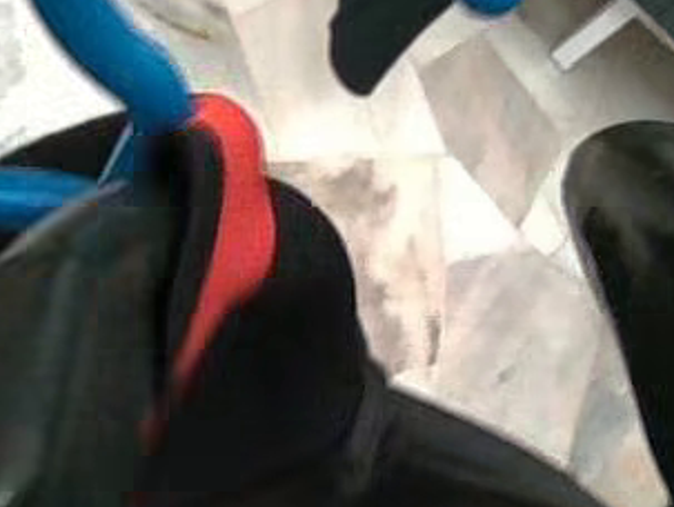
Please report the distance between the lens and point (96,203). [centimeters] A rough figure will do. 8 cm
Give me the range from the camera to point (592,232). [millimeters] 97 mm
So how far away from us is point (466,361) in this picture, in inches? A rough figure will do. 48 in
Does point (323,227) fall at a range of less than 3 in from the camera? no
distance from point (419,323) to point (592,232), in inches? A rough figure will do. 44 in
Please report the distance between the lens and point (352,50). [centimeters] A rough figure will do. 104 cm
